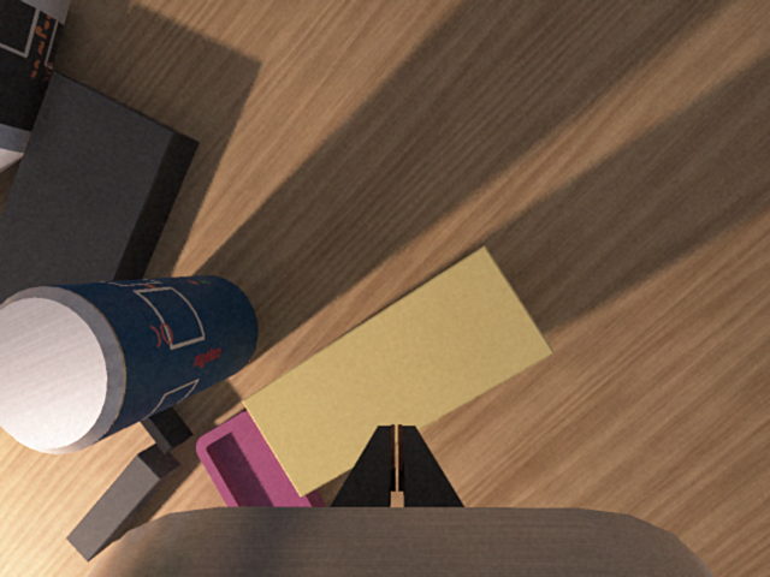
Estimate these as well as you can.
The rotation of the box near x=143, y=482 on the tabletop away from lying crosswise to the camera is 48 deg.
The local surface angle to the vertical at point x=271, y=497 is 90 deg.
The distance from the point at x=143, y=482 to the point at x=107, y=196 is 17.4 cm.
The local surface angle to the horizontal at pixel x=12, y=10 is 62 deg.
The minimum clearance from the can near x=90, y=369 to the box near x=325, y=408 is 2.5 cm.
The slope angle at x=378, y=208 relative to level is 0 deg.
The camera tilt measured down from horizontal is 79 deg.
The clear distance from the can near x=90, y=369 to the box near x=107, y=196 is 2.3 cm.
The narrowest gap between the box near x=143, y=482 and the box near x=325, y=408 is 10.1 cm.
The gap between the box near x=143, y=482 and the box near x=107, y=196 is 6.5 cm.
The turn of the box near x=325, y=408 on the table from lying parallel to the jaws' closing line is 33 deg.
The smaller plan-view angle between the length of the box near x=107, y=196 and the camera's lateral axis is 63 deg.
